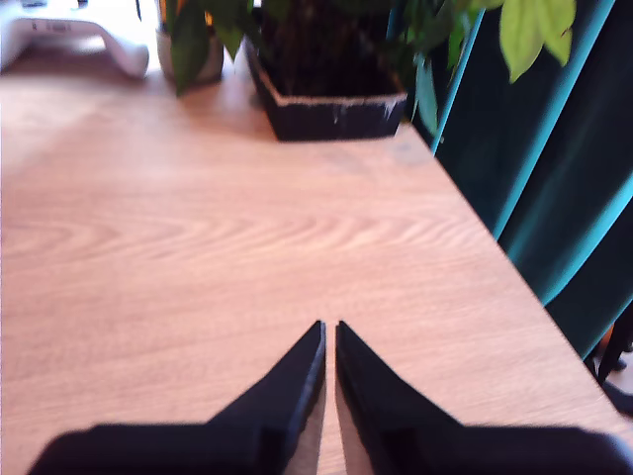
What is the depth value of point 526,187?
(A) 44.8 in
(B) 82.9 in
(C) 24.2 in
(C)
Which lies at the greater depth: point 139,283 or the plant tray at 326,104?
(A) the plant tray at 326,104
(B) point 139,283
(A)
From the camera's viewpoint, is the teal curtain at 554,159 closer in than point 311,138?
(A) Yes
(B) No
(B)
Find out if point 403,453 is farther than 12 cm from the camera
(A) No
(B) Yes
(A)
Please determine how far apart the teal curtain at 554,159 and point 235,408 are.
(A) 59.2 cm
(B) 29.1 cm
(A)
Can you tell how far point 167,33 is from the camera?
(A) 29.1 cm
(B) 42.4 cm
(B)
